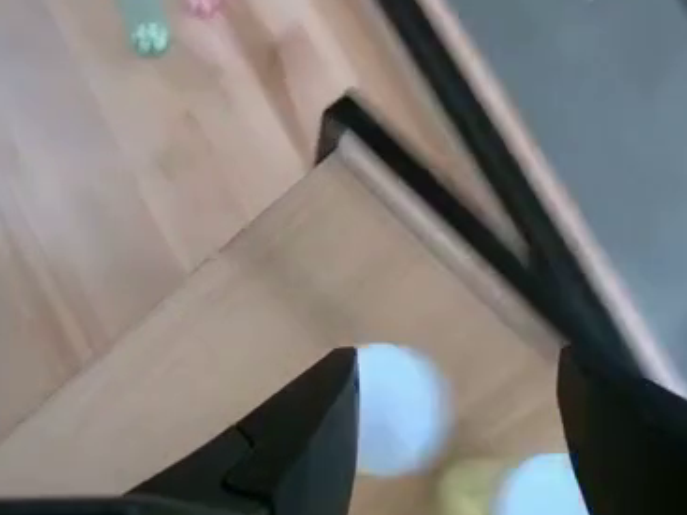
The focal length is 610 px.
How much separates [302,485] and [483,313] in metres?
0.133

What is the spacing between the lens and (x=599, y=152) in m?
1.428

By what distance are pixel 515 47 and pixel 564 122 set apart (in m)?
0.230

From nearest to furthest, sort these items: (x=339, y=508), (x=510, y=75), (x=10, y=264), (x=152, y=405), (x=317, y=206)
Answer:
(x=339, y=508), (x=152, y=405), (x=317, y=206), (x=10, y=264), (x=510, y=75)

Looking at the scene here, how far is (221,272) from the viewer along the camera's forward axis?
0.612 ft

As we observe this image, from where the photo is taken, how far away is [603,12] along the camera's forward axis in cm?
157.3

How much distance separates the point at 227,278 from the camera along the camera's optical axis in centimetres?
18.7

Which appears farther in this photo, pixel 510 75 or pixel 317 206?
pixel 510 75

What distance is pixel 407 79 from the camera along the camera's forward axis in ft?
1.273

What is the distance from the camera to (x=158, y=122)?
0.359m

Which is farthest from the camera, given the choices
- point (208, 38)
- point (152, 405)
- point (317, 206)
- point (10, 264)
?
point (208, 38)

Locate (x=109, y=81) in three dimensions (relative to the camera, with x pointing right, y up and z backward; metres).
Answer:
(-0.132, 0.101, -0.362)

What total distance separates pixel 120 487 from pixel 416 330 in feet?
0.306

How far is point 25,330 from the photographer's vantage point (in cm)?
31.8

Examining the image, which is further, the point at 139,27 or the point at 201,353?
the point at 139,27

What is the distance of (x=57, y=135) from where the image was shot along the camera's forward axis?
349mm

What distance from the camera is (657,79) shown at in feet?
5.005

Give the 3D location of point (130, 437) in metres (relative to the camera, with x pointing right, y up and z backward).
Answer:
(-0.058, -0.049, -0.172)

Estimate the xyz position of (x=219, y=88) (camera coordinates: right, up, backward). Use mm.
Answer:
(-72, 100, -370)

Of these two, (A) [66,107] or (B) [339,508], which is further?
(A) [66,107]

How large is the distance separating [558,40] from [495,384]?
1547 millimetres

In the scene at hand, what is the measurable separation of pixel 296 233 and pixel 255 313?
28 mm
